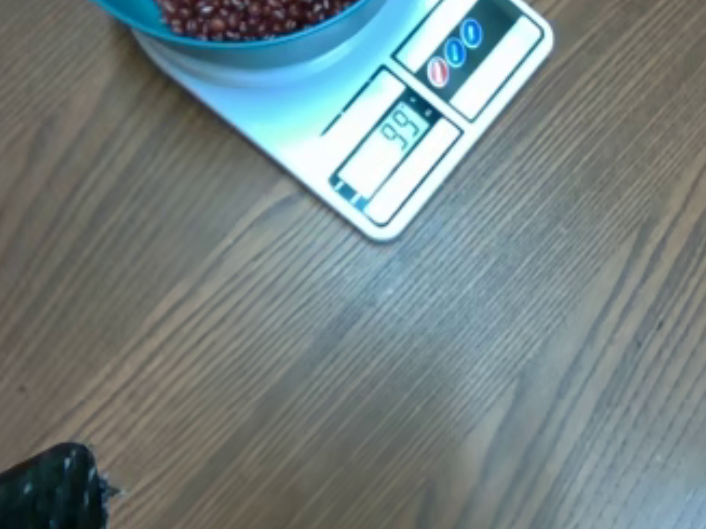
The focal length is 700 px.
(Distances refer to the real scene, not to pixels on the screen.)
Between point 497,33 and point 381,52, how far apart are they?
6.4 cm

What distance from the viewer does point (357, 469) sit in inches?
14.11

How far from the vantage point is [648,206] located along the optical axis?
1.198 ft

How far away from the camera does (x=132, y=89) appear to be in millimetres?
395

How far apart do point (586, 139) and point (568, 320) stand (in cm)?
10.1

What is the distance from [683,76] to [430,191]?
162 millimetres

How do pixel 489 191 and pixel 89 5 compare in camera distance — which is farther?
pixel 89 5

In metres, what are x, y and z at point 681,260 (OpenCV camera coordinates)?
(0.178, -0.002, 0.360)

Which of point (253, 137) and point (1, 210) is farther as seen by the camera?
point (1, 210)

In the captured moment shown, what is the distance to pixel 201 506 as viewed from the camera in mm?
362

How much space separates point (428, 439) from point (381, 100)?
0.17 m

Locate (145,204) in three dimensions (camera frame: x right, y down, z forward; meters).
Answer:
(-0.107, -0.032, 0.385)

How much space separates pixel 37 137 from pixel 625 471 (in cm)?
35.5

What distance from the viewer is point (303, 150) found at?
14.21 inches

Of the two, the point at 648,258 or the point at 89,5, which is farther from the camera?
the point at 89,5

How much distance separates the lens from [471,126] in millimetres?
363

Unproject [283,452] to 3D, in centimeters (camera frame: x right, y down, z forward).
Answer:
(-3.3, 9.4, 36.2)

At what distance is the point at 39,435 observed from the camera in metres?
0.37

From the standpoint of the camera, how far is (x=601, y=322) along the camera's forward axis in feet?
1.18

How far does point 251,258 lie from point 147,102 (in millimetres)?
103

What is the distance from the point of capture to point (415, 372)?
363 mm
